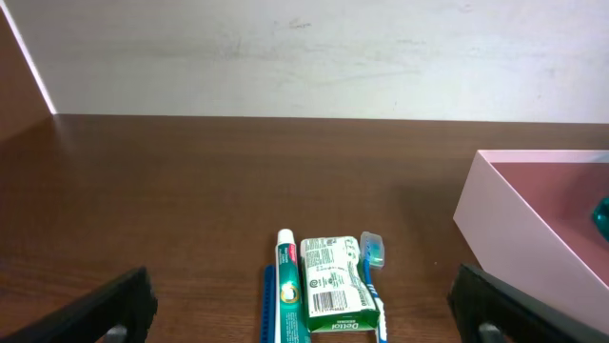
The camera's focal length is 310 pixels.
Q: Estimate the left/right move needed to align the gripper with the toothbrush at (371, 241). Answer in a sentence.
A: The lateral offset of the toothbrush at (371, 241) from the gripper fingertips is 69 millimeters to the right.
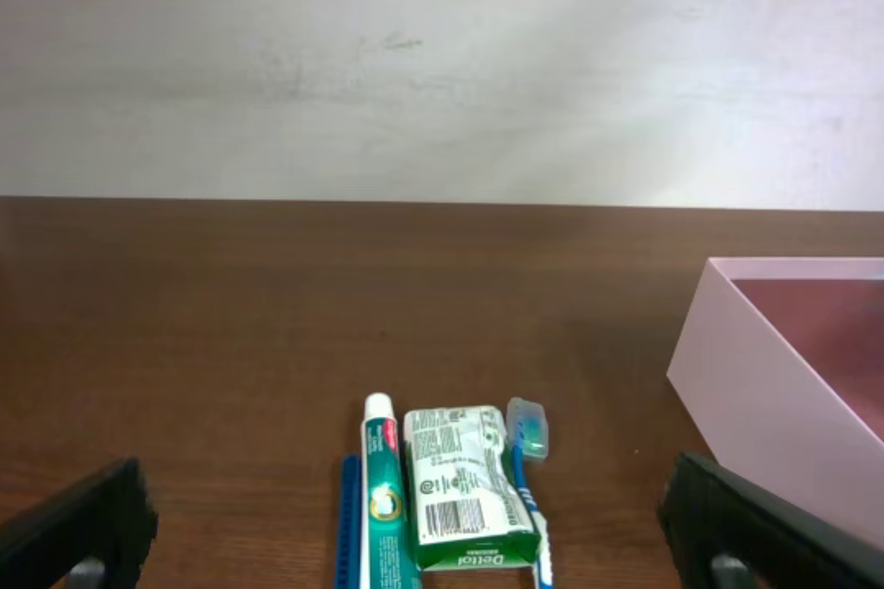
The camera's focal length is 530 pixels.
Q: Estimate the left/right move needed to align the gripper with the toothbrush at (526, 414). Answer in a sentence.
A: The lateral offset of the toothbrush at (526, 414) from the gripper fingertips is 69 millimeters to the right.
